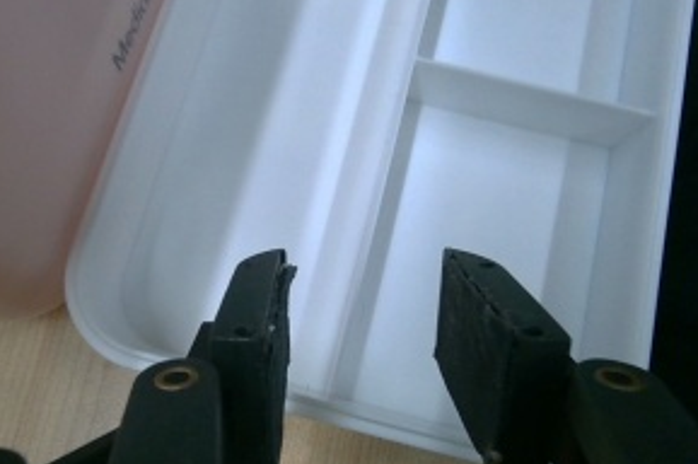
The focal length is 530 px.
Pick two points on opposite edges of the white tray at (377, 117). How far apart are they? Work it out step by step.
Actual size ≈ 16.1 cm
Edge pixels: (112, 157), (663, 226)
Size in pixels = √((663 − 112)² + (226 − 157)²) = 555 px
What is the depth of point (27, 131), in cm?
11.9
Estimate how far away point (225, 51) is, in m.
0.188
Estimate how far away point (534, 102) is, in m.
0.169
